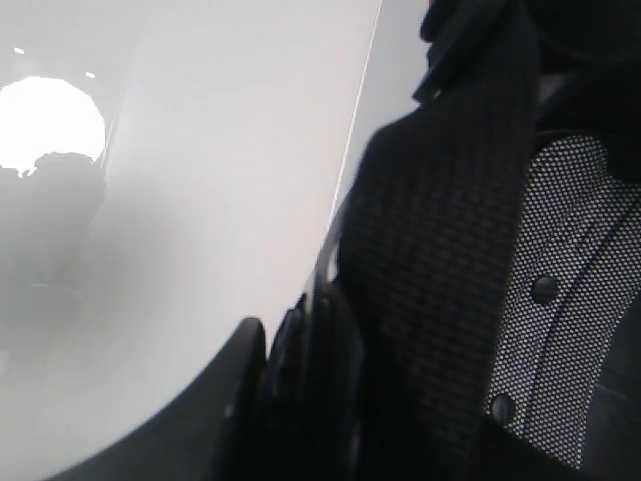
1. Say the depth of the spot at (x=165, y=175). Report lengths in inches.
In camera coordinates, the spot at (x=165, y=175) has a depth of 26.5 in.
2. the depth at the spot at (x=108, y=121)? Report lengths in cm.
Seen from the camera, the spot at (x=108, y=121) lies at a depth of 65.1 cm.
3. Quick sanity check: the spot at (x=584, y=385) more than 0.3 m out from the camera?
Nope.
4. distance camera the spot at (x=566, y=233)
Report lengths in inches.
The spot at (x=566, y=233) lies at roughly 7.1 in from the camera.
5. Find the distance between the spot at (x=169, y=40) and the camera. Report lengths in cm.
The spot at (x=169, y=40) is at a depth of 67.3 cm.
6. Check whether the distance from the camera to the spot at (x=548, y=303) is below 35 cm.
Yep.
